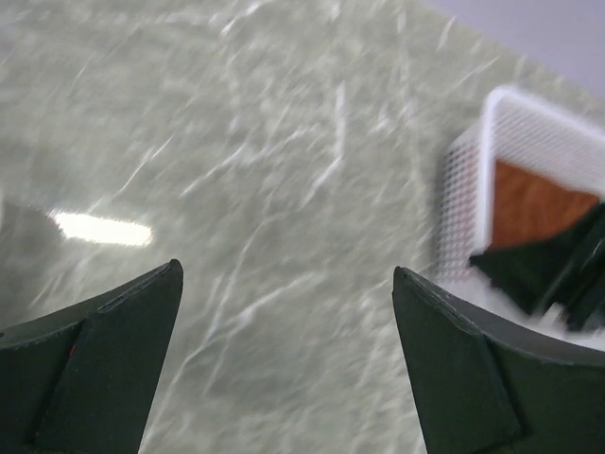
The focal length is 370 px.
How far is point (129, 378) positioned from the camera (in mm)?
105

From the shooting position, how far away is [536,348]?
71 millimetres

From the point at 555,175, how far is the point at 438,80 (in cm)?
22.2

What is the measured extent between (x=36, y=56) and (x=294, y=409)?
398mm

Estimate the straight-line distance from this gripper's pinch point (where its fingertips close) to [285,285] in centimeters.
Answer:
23.4

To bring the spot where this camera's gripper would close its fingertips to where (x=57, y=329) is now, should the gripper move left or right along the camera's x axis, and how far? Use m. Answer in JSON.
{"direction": "left", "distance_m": 0.048}

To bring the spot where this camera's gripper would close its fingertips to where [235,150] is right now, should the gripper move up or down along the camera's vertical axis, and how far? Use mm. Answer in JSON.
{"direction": "up", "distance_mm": 97}

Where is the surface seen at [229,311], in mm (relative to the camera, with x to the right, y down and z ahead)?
(-69, 79, 354)

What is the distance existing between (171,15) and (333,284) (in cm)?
31.9

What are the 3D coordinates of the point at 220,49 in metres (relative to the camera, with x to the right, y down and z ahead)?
(-0.083, -0.186, 0.380)

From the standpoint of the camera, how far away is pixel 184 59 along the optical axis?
0.364 m

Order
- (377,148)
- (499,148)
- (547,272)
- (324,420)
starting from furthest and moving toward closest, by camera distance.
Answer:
(499,148)
(377,148)
(324,420)
(547,272)

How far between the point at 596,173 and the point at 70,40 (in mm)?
657

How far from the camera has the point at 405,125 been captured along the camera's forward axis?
1.535 ft

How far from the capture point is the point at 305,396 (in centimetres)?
37.5

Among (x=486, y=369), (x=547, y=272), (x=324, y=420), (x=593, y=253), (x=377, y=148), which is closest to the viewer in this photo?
(x=486, y=369)

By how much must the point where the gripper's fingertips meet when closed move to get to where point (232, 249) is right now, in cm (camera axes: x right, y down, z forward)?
(-6.2, 0.2, 21.3)

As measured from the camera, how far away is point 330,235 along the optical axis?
0.407 meters

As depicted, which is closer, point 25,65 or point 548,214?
point 25,65

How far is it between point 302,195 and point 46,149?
9.26 inches

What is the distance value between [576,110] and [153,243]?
70.6 centimetres

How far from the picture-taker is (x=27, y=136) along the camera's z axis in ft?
0.996

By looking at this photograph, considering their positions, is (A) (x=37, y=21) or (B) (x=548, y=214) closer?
(A) (x=37, y=21)

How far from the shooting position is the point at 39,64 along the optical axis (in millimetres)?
313

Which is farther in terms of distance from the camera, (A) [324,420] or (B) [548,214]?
(B) [548,214]

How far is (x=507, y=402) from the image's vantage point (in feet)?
0.220

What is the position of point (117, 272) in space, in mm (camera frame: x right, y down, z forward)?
(-159, 38, 319)
